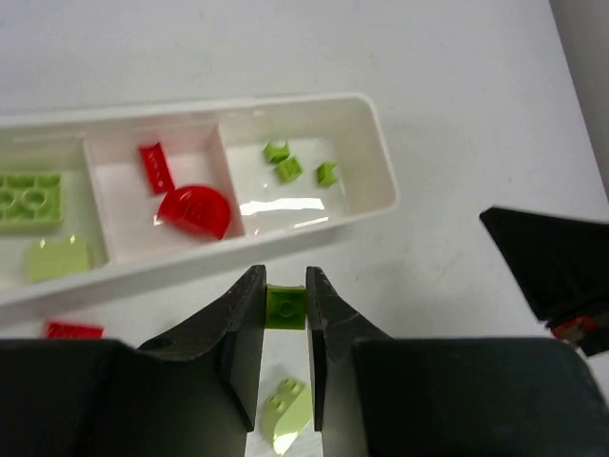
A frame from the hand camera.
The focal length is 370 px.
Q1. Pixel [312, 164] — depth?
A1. roughly 33.1 centimeters

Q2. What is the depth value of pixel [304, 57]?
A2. roughly 34.9 centimeters

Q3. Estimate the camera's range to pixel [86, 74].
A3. roughly 27.4 centimeters

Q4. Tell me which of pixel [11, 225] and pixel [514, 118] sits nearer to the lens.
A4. pixel [11, 225]

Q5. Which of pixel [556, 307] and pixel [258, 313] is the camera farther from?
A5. pixel [556, 307]

